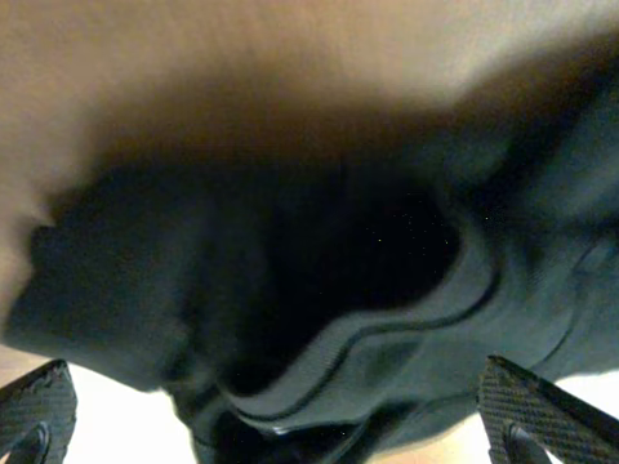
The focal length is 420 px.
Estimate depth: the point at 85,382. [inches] 9.3 in or so.
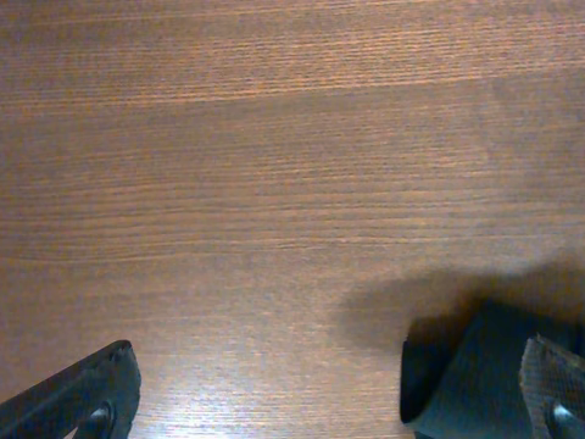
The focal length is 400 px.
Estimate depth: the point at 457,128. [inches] 9.8 in or so.
